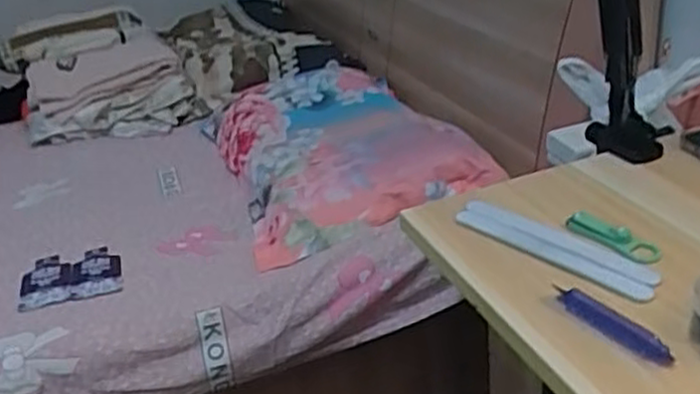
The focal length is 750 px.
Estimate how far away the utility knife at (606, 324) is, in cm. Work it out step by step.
Opposite edges: (555, 288), (674, 357)
Physical span parallel to the image plane ~ 9.0 cm
Apparent span = sqrt((674 - 555)**2 + (357 - 288)**2) = 138 px
Distance from the camera = focal length * physical span / apparent span = 750 * 9.0 / 138 = 48.9 cm
